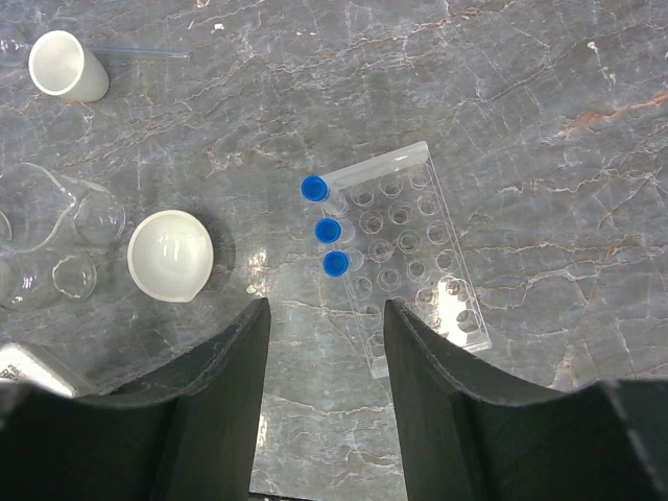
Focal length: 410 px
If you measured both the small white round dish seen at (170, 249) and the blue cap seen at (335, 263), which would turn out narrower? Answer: the blue cap
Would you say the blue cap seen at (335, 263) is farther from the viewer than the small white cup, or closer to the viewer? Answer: closer
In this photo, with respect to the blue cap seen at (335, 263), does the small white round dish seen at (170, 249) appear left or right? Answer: left
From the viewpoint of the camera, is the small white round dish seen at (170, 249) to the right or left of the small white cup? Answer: right
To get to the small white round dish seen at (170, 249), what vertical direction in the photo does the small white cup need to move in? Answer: down
